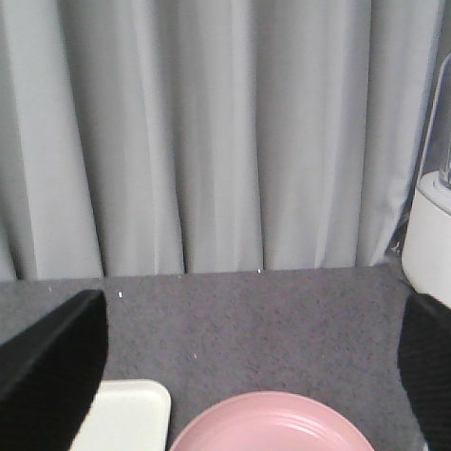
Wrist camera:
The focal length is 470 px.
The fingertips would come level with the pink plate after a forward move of 275 mm.
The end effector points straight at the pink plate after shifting 8 mm right and 309 mm down.
